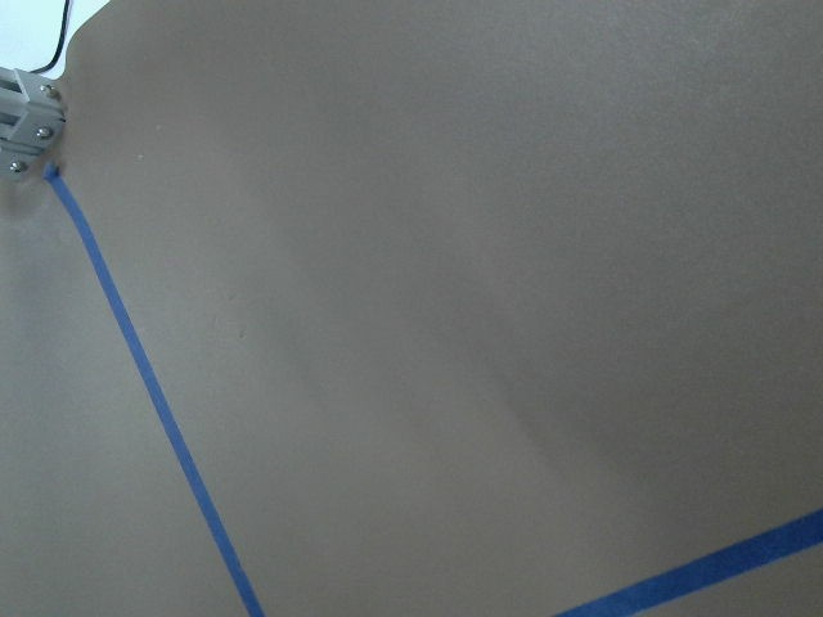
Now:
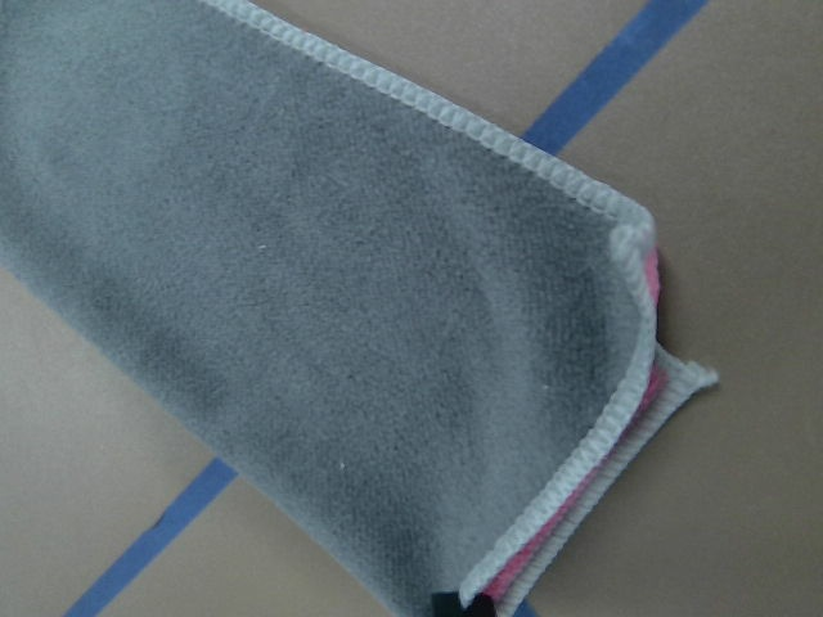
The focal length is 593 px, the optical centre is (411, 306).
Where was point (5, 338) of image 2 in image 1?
[119, 597]
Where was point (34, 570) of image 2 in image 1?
out of view
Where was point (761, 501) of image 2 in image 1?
out of view
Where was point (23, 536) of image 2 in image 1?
out of view
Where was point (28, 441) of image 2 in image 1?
out of view
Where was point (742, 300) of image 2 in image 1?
out of view
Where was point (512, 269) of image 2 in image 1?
out of view
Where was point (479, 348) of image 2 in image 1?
out of view
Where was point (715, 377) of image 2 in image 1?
out of view
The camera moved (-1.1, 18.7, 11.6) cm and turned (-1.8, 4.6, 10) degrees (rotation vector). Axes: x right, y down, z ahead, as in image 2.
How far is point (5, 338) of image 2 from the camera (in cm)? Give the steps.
Match in image 1: (119, 597)
Lens distortion: small
Without the rotation = (119, 597) rotated by (1.8, -4.6, -10) degrees = (119, 637)
Parallax in y = 637 - 338 = 299 px
Pixels from centre = 637 - 306 = 331 px
Depth = (focal length · move down - pixels from centre · move ahead) / parallax = (593 · 18.7 - 331 · 11.6) / 299 = (11089.1 - 3839.6) / 299 = 7249.5 / 299 = 24.2 cm
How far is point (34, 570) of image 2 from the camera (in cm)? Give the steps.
Match in image 1: out of view, so can't triangulate
Depth by eye ≈ 25.2 cm
